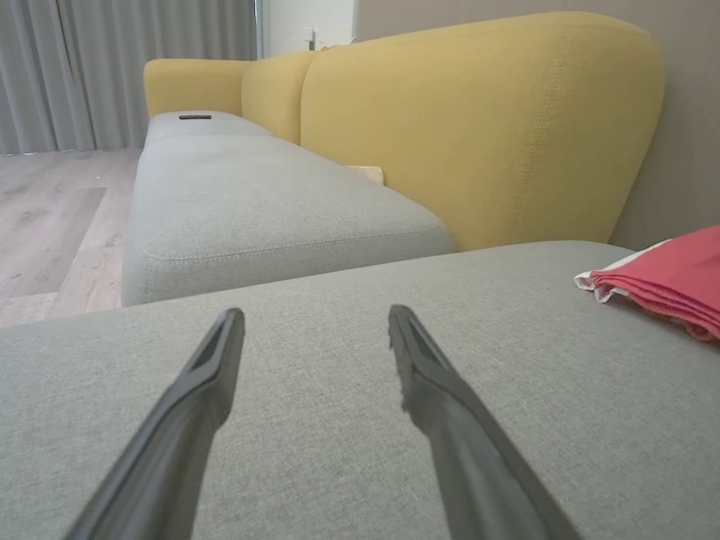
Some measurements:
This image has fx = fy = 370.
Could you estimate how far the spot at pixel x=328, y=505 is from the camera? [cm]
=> 15.5 centimeters from the camera.
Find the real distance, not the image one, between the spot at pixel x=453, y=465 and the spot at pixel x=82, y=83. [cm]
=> Around 384.2 centimeters, point to point.
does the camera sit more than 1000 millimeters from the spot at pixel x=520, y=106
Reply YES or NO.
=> NO
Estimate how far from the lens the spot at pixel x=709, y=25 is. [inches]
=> 25.2 inches or so.
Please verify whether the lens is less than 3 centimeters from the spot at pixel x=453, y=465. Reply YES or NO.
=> NO
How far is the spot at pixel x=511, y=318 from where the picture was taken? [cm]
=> 31.5 centimeters or so.
